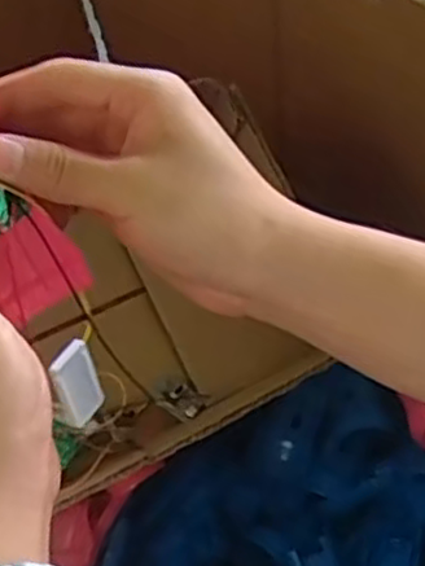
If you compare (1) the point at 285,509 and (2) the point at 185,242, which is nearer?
(2) the point at 185,242

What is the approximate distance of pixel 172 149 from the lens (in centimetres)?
32.0

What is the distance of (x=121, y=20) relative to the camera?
80.5 cm

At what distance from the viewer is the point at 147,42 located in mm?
808

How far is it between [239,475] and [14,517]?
0.478m

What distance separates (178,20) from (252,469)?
0.393 meters

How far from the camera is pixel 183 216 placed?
1.050ft

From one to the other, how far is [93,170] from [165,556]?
0.471 m

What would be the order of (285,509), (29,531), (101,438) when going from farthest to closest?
(285,509) → (101,438) → (29,531)

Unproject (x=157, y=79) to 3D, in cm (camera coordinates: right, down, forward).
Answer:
(-2.1, -7.7, 33.6)

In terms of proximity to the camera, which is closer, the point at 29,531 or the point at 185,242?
the point at 29,531

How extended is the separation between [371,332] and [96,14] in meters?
0.580

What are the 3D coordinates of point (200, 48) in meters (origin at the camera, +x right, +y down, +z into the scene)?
(-0.010, -0.207, 0.781)

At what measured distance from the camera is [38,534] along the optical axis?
0.949ft

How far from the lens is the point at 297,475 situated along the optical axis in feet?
2.354

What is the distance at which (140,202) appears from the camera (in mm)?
322

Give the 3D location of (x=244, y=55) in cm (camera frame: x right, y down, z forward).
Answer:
(2.7, -19.4, 75.0)

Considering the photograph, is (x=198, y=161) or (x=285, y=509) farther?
(x=285, y=509)

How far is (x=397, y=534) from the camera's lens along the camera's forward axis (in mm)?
651

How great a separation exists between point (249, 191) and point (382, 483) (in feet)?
1.435

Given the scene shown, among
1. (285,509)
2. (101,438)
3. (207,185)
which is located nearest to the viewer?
(207,185)

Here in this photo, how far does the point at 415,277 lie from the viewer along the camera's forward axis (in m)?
0.327

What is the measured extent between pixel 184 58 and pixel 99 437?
37.6 cm
